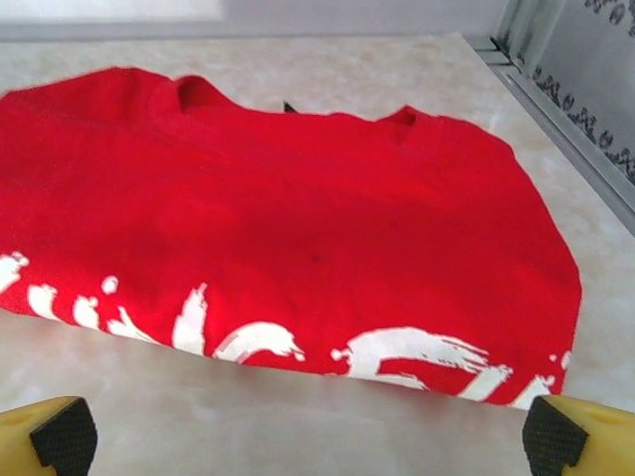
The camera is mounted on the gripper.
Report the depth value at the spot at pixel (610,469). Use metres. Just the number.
0.068
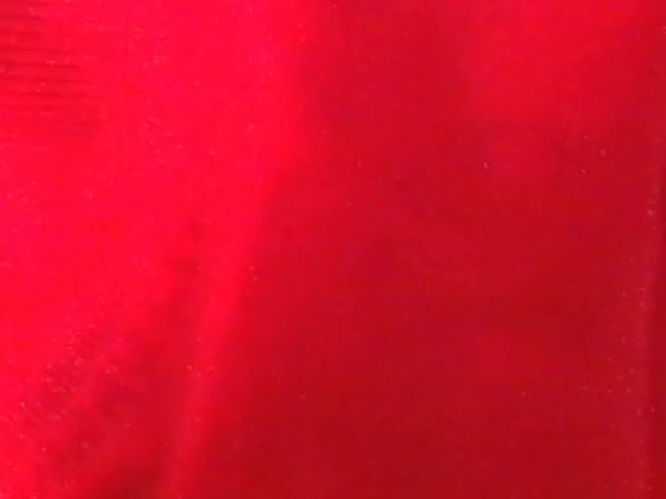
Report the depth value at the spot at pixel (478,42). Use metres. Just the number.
0.081
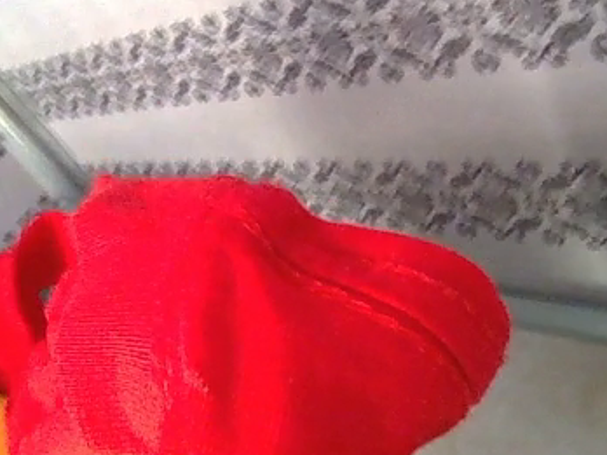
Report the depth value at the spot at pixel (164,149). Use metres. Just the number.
0.630
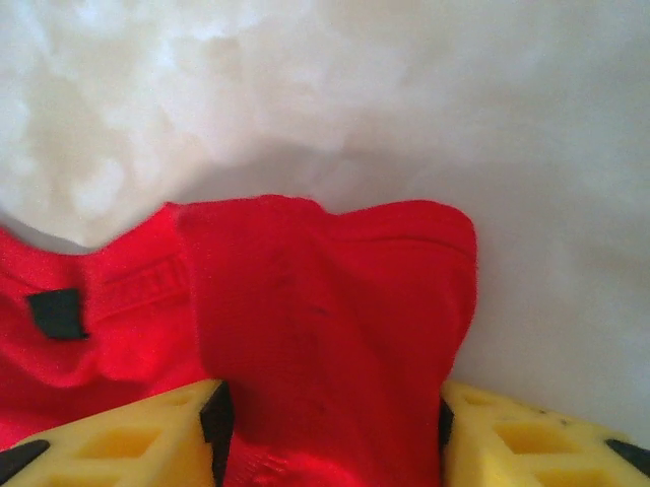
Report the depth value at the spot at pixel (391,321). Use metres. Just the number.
0.083
